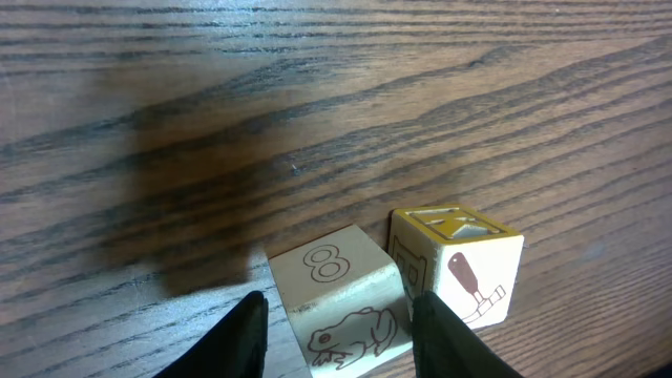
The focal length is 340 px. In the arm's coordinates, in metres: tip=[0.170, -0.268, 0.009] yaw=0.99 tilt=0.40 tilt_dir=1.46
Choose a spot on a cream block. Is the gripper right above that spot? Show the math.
Cream block: pixel (335, 299)
Going straight down, the gripper lands at: (333, 310)
Error right in the picture ≈ -0.002 m
Error up in the picture ≈ 0.008 m
Picture right, in the arm's axes = (cos(yaw), sin(yaw)) = (cos(0.99), sin(0.99)) = (0.549, 0.836)
Picture up, in the arm's axes = (-sin(yaw), cos(yaw)) = (-0.836, 0.549)
Move = error right × picture right + error up × picture up = -0.002 × (0.549, 0.836) + 0.008 × (-0.836, 0.549) = (-0.008, 0.003) m
Goal = tip + move = (0.170, -0.268) + (-0.008, 0.003) = (0.162, -0.265) m
Length of the move = √((-0.008)² + 0.003²) = 0.009 m
Lined up (within 0.02 m)? 0.009 < 0.02, so yes
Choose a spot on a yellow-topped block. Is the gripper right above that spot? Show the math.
Yellow-topped block: pixel (458, 261)
Going straight down, the gripper lands at: (333, 310)
Error right in the picture ≈ 0.033 m
Error up in the picture ≈ 0.013 m
Picture right, in the arm's axes = (cos(yaw), sin(yaw)) = (cos(0.99), sin(0.99)) = (0.549, 0.836)
Picture up, in the arm's axes = (-sin(yaw), cos(yaw)) = (-0.836, 0.549)
Move = error right × picture right + error up × picture up = 0.033 × (0.549, 0.836) + 0.013 × (-0.836, 0.549) = (0.007, 0.035) m
Goal = tip + move = (0.170, -0.268) + (0.007, 0.035) = (0.177, -0.233) m
Length of the move = √(0.007² + 0.035²) = 0.036 m
Lined up (within 0.02 m)? 0.036 ≥ 0.02, so no
